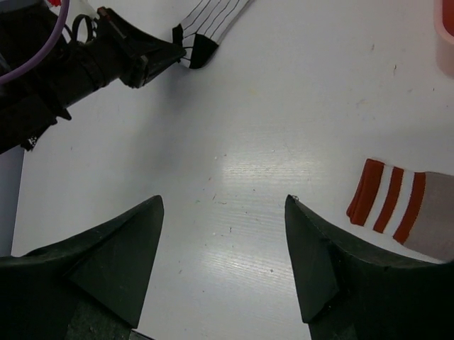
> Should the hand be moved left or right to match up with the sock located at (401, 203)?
right
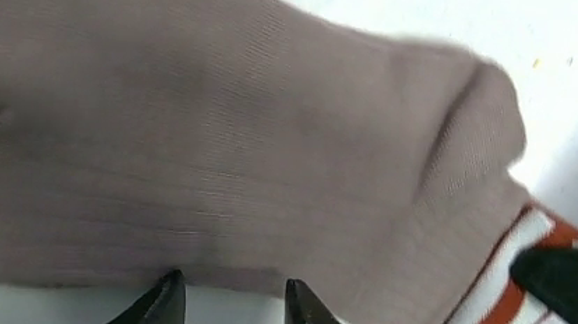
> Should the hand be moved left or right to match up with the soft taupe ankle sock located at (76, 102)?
left
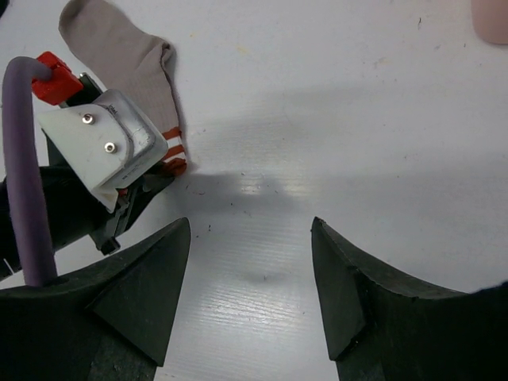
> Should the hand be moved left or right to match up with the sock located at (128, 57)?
left
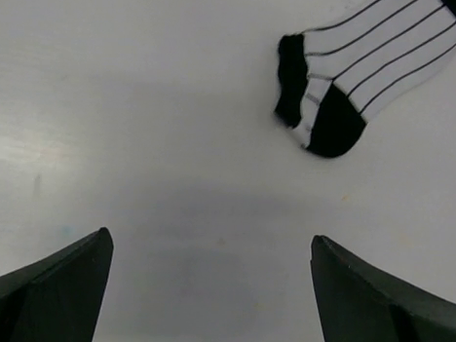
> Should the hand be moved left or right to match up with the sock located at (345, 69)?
right
